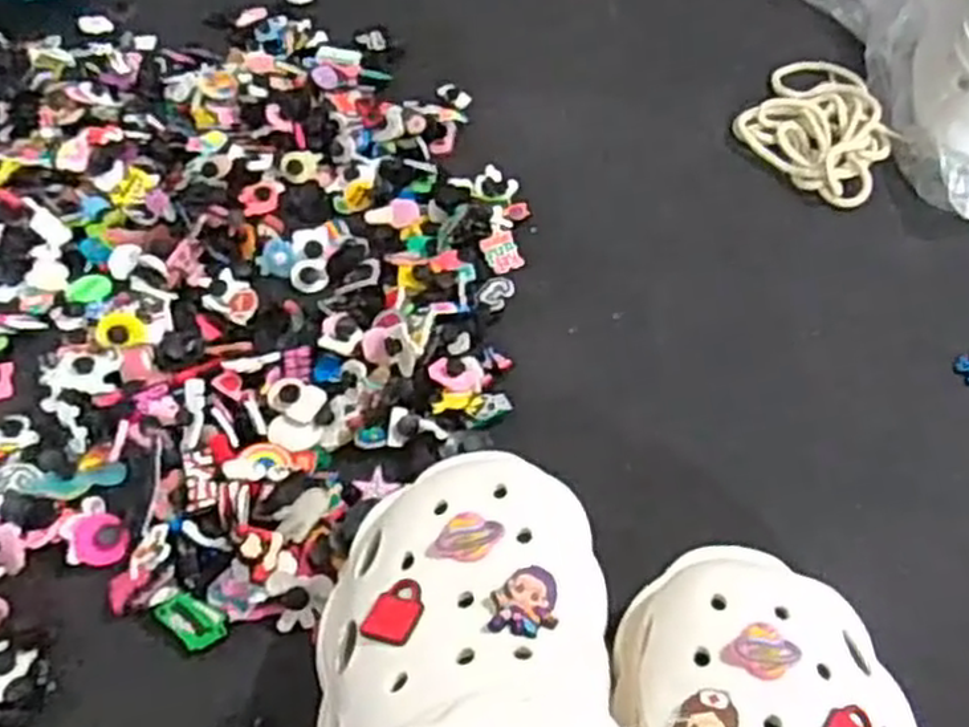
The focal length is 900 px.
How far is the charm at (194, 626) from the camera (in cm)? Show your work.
Opposite edges: (167, 594), (216, 645)
Real span: about 3.3 cm
Span in pixels = sqrt((216 - 167)^2 + (645 - 594)^2) = 71 px
Depth = focal length * real span / span in pixels = 900 * 3.3 / 71 = 41.8 cm
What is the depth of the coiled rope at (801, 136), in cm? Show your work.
Opposite edges: (745, 109), (866, 203)
Real span: about 11.5 cm
Span in pixels = sqrt((866 - 745)^2 + (203 - 109)^2) = 153 px
Depth = focal length * real span / span in pixels = 900 * 11.5 / 153 = 67.6 cm
